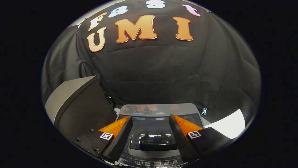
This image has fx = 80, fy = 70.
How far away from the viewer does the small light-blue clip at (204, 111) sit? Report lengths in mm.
1023 millimetres
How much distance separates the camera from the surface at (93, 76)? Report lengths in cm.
20.9 centimetres
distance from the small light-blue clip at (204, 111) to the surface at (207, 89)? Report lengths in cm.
57.2 centimetres
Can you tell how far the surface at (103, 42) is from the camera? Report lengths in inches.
21.6 inches
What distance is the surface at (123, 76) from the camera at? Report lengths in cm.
80.7 centimetres
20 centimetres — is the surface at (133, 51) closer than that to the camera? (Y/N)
N
